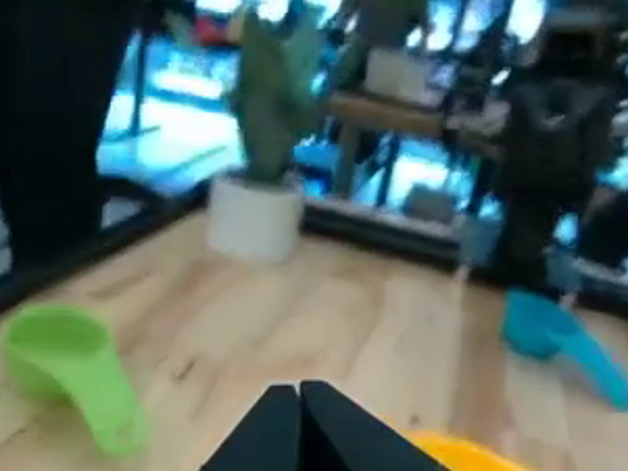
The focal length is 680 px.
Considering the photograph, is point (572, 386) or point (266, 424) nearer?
point (266, 424)

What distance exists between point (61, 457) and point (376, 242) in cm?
49.7

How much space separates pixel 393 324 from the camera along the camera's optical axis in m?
0.609

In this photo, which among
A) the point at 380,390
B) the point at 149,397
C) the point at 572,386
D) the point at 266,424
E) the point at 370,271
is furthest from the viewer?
the point at 370,271

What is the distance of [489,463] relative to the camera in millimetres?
362

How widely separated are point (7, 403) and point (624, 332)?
58.8cm

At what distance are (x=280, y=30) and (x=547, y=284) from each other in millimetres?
376

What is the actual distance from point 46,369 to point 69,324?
6.8 cm

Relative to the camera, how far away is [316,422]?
88 millimetres

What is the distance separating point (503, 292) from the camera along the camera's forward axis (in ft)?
2.426

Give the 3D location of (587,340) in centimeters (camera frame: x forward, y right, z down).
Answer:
(57.8, 22.2, 8.8)

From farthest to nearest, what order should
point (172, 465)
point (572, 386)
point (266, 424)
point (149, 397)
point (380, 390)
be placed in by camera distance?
1. point (572, 386)
2. point (380, 390)
3. point (149, 397)
4. point (172, 465)
5. point (266, 424)

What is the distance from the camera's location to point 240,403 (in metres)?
0.436

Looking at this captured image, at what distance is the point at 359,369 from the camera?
1.690 feet

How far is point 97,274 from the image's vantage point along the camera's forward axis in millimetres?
578

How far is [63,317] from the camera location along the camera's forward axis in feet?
1.413

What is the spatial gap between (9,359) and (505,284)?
0.531 m

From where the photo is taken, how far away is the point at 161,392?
1.399 feet

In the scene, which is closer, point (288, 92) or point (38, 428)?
point (38, 428)

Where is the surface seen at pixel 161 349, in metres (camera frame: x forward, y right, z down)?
(0.480, -0.112, 0.083)

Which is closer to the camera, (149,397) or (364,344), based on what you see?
(149,397)

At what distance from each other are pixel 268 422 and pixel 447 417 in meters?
0.414

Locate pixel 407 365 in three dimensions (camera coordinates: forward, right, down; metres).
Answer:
(0.535, 0.072, 0.103)
